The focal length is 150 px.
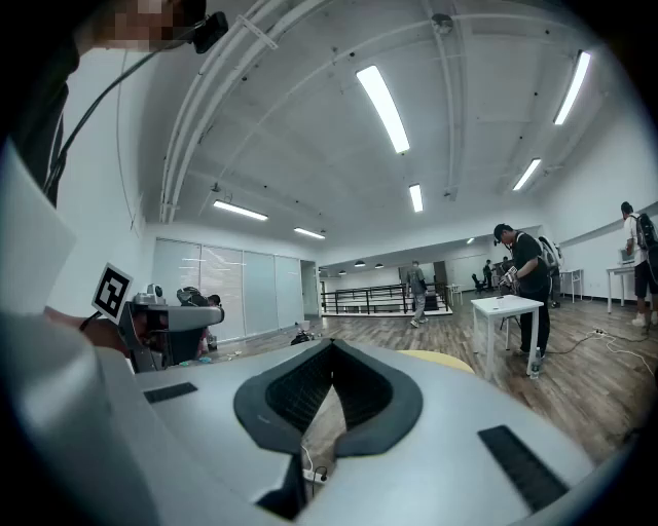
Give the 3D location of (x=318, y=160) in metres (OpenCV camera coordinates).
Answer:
(-0.300, -2.207, 2.895)

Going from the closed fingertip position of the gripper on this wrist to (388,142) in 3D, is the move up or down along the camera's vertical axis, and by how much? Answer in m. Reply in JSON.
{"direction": "up", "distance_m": 2.392}

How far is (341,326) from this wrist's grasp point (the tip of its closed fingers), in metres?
4.722

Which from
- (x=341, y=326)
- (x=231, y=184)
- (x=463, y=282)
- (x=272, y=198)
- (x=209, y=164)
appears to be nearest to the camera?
(x=209, y=164)

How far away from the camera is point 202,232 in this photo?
314.9 centimetres

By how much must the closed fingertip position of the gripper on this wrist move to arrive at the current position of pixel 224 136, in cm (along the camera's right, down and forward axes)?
(-184.6, -229.3, 179.0)

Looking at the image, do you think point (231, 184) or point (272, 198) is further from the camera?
point (272, 198)

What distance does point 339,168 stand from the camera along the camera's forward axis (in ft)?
10.404

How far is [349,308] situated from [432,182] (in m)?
5.252

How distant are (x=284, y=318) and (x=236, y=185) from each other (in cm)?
403.1

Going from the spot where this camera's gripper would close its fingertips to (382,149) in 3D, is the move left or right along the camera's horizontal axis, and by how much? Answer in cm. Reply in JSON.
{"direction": "right", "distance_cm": 100.1}

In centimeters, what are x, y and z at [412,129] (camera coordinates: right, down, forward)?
(140.6, -239.7, 204.3)

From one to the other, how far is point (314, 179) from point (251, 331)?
4290mm

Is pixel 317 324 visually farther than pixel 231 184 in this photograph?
Yes

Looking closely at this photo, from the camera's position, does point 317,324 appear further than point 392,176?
Yes

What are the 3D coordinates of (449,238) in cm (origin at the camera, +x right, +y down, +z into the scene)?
(355.2, -83.5, 406.2)

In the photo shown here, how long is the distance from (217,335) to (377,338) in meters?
3.754

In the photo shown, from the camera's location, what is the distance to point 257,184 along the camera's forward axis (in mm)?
3371

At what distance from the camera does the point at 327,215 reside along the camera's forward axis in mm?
5237

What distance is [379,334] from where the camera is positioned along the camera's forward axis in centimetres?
332.4

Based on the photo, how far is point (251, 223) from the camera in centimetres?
429.3

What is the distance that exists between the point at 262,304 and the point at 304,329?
4.658 feet

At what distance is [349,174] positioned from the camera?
3326 millimetres

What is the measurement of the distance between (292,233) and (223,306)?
3398 millimetres

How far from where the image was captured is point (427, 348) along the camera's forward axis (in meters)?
2.137

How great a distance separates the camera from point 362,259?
236.30 inches

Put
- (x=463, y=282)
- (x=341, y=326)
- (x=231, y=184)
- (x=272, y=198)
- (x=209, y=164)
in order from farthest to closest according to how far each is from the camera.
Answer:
1. (x=463, y=282)
2. (x=341, y=326)
3. (x=272, y=198)
4. (x=231, y=184)
5. (x=209, y=164)
